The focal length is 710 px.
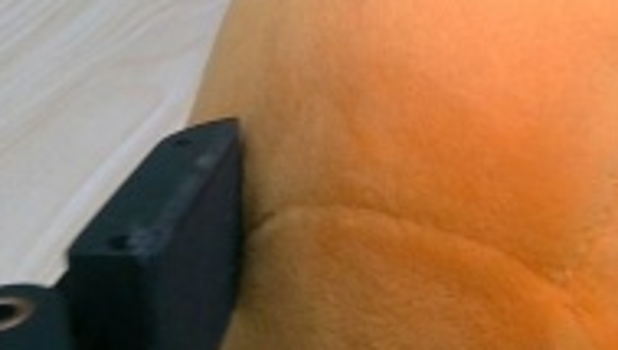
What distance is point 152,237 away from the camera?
70 mm

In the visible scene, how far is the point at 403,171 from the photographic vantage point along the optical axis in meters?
0.080

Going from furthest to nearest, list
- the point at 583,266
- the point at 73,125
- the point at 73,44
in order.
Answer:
the point at 73,44, the point at 73,125, the point at 583,266

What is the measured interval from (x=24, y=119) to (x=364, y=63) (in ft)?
0.560

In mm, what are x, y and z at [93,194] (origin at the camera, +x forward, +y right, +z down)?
(207, -59, 5)

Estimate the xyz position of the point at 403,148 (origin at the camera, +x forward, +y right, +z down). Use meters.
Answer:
(0.080, 0.011, -0.003)

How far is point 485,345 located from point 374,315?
13 millimetres

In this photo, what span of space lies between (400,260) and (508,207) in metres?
0.013

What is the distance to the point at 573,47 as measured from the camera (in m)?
0.080

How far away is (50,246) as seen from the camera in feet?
0.644

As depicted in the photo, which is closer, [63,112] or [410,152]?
[410,152]

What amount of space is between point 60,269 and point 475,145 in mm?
142

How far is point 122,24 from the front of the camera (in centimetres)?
25.7

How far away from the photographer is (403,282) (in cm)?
7.9

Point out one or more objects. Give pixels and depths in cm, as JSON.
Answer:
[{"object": "ball", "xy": [472, 106], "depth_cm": 7.8}]

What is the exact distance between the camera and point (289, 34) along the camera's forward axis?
9.2 centimetres

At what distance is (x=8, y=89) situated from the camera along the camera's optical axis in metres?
0.236

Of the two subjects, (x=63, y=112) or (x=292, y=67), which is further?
(x=63, y=112)
